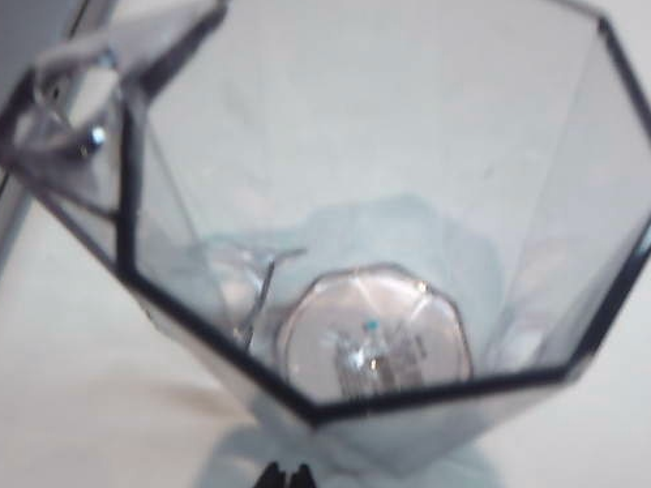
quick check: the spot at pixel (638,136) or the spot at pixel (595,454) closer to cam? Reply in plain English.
Of the spot at pixel (638,136) and the spot at pixel (595,454), the shallower in depth is the spot at pixel (595,454).

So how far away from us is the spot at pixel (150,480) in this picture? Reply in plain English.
The camera is separated from the spot at pixel (150,480) by 16.2 centimetres.

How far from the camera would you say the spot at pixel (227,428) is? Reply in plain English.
The spot at pixel (227,428) sits 16.7 centimetres from the camera.

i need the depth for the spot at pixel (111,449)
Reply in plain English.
Along the camera's viewing axis, the spot at pixel (111,449) is 16.7 centimetres out.

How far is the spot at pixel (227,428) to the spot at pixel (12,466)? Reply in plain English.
As the crow flies, the spot at pixel (227,428) to the spot at pixel (12,466) is 6.0 centimetres.

